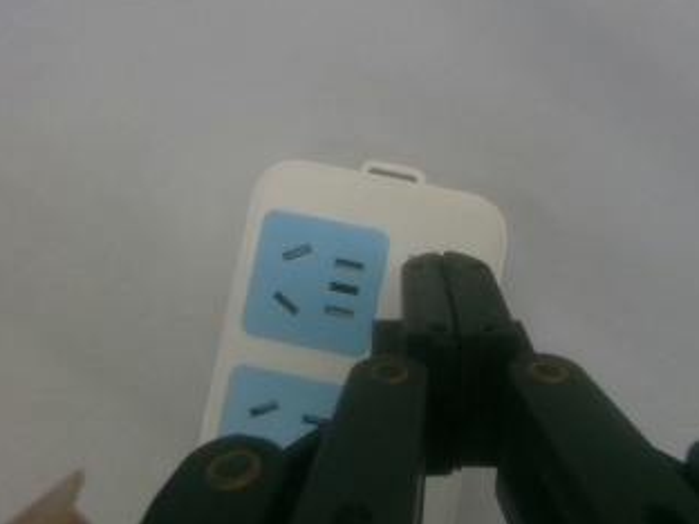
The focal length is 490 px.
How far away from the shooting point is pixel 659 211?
15.4 centimetres

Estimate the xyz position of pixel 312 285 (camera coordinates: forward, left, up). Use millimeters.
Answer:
(132, 9, -6)

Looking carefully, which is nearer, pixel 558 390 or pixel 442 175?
pixel 558 390

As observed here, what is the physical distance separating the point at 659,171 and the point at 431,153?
78mm

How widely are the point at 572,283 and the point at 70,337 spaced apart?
0.17m

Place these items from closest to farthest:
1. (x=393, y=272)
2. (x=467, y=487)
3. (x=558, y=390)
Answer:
(x=558, y=390), (x=393, y=272), (x=467, y=487)

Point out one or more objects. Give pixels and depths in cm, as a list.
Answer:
- strip (294, 193): 13.5 cm
- end blue socket (317, 283): 13.2 cm

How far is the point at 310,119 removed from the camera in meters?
0.16

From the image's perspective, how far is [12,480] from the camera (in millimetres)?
167

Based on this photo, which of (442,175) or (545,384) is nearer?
(545,384)

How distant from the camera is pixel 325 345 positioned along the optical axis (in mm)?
131

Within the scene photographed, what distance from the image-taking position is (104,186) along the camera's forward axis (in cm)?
16.8

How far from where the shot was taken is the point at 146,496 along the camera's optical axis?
16.4 cm

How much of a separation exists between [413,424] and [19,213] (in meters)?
0.16

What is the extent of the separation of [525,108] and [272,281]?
0.330 ft

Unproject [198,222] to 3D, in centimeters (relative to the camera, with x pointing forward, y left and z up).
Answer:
(16.5, 4.9, 1.3)

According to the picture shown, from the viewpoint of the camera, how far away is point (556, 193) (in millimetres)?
157

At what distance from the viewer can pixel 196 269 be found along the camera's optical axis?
165 mm
